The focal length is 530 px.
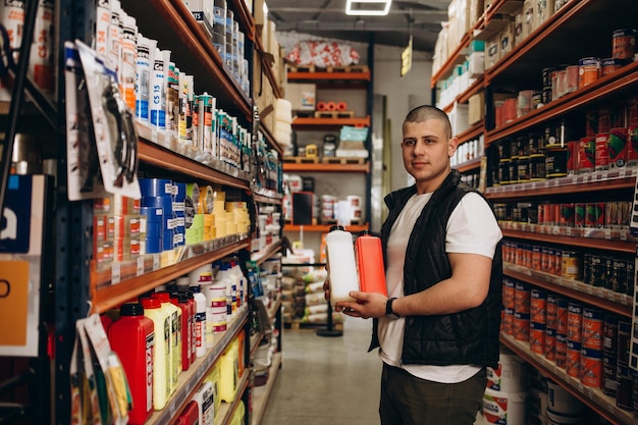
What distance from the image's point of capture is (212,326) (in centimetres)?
246

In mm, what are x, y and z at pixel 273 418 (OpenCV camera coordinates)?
(-345, 1566, 4055)

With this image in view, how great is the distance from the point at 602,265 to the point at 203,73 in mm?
2197

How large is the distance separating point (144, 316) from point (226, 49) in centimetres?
160

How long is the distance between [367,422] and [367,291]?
2.21 m

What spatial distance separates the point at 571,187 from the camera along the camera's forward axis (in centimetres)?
287

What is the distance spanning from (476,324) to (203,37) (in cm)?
156

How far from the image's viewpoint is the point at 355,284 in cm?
219

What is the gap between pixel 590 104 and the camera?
296 cm

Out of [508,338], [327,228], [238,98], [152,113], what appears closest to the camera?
[152,113]

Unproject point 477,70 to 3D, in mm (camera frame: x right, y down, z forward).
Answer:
(1281, -1145, 4309)

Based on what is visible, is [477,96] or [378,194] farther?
[378,194]

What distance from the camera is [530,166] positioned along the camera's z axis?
3.43 metres

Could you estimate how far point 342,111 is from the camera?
8555 mm

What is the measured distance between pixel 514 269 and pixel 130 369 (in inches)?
116

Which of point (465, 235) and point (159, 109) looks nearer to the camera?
point (159, 109)

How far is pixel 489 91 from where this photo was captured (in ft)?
13.9

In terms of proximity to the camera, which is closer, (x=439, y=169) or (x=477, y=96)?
(x=439, y=169)

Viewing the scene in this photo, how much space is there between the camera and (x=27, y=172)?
4.09 ft

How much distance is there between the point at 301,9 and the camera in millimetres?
8250

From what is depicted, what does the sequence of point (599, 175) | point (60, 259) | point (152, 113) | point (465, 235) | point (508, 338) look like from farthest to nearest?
point (508, 338), point (599, 175), point (465, 235), point (152, 113), point (60, 259)

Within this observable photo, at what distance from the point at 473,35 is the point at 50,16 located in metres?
3.66

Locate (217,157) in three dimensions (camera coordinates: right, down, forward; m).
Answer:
(-0.47, -0.26, 2.48)
